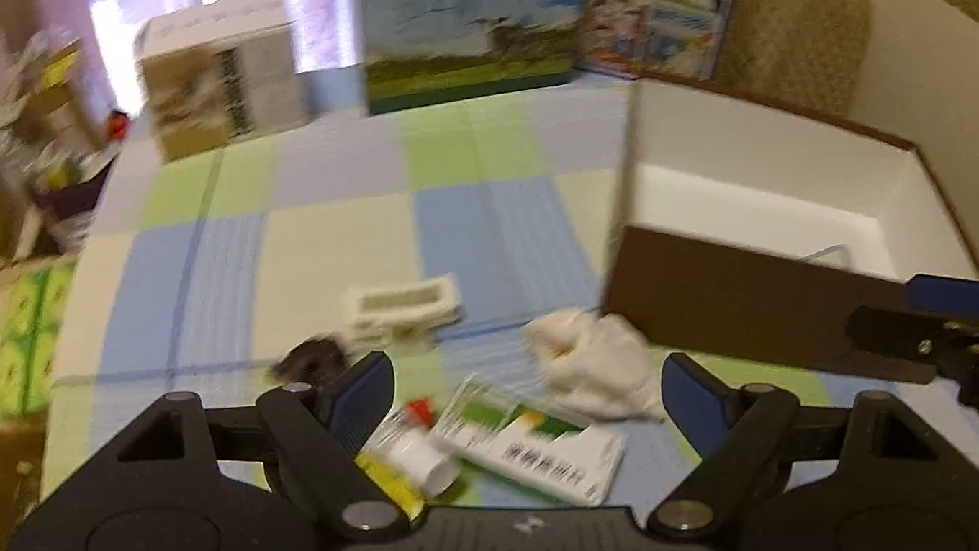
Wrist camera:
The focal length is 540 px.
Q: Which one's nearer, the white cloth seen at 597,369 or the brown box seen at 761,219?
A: It looks like the white cloth is nearer.
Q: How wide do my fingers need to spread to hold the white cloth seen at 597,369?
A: About 76 mm across.
